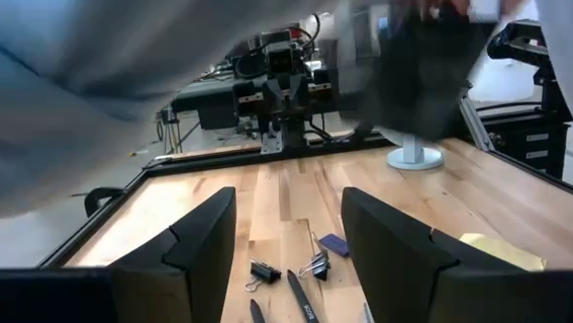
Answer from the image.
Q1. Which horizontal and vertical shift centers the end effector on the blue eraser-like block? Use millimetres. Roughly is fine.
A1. Right by 82 millimeters, down by 213 millimeters

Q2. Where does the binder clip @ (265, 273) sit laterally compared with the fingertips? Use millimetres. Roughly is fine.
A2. Left by 5 millimeters

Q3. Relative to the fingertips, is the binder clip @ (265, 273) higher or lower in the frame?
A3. Lower

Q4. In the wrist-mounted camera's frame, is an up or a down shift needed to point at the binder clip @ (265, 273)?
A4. Down

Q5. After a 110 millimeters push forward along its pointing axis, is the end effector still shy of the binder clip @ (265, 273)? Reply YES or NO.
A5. YES

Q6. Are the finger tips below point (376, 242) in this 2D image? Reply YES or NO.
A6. NO

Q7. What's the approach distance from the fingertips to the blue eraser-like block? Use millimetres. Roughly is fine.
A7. Approximately 266 millimeters

